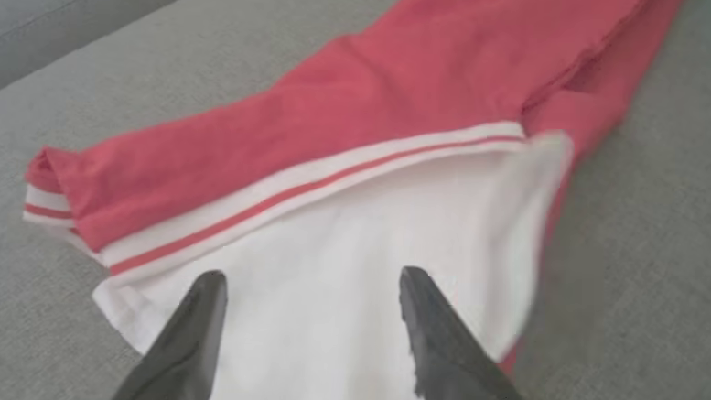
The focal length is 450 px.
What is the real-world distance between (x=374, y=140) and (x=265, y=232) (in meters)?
0.06

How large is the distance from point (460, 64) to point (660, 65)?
0.14 m

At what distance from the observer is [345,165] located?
0.573ft

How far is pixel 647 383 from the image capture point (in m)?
0.16

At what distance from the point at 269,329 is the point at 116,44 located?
248 mm

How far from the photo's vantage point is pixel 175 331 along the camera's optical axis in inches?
3.13

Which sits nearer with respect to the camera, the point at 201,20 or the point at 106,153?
the point at 106,153

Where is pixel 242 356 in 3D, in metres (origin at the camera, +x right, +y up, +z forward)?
(-0.037, -0.051, 0.139)

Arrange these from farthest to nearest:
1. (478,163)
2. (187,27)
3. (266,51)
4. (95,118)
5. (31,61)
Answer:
(31,61) → (187,27) → (266,51) → (95,118) → (478,163)

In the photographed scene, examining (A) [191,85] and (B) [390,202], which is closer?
(B) [390,202]

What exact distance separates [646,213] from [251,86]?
0.20 meters

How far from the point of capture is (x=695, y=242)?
0.644 feet

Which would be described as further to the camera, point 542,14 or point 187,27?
point 187,27

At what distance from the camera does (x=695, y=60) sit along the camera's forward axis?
27.0 centimetres

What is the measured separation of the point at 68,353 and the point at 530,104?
210mm

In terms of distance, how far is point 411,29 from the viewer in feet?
0.73

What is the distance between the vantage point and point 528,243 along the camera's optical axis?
0.16 m

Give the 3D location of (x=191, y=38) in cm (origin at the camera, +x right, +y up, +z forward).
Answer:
(-10.5, 10.3, 28.7)

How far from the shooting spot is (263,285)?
15.2cm

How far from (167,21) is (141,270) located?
22.8cm

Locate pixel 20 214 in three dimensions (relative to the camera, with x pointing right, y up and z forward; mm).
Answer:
(-154, -6, 191)

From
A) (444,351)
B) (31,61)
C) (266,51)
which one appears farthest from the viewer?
(31,61)

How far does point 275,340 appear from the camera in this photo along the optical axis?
0.466ft
